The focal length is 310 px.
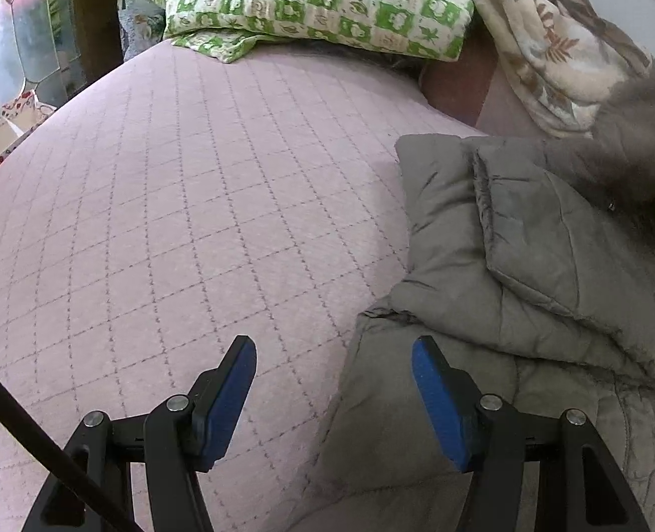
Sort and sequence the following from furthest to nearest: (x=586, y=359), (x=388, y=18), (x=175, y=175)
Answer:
(x=388, y=18), (x=175, y=175), (x=586, y=359)

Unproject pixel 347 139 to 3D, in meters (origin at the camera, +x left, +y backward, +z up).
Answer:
(-0.021, -0.304, 0.133)

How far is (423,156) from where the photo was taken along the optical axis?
23.4 centimetres

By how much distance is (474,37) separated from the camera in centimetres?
32.9

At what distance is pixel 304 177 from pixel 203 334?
0.158 m

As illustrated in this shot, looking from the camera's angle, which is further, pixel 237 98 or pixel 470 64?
pixel 470 64

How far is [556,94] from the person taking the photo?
1.021 feet

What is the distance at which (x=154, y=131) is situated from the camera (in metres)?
0.273

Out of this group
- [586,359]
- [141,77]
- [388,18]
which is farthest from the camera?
[141,77]

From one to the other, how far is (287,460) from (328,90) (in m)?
0.394

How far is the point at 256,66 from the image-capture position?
36.5 centimetres

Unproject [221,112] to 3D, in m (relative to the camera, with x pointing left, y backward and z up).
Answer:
(0.121, -0.302, 0.172)

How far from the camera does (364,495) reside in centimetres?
11.1

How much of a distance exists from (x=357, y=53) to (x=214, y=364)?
0.486m

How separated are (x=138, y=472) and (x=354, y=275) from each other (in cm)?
18.8

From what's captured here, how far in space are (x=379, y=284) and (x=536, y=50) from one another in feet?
1.386

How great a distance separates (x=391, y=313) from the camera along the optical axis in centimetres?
17.1

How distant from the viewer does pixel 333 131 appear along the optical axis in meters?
0.306

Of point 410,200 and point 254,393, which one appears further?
point 410,200

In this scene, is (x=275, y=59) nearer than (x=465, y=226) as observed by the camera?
No

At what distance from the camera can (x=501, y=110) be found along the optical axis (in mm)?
392

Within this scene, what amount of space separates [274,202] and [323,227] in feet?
0.145

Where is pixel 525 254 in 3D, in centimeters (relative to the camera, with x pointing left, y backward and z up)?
(-11.4, -15.2, 0.6)
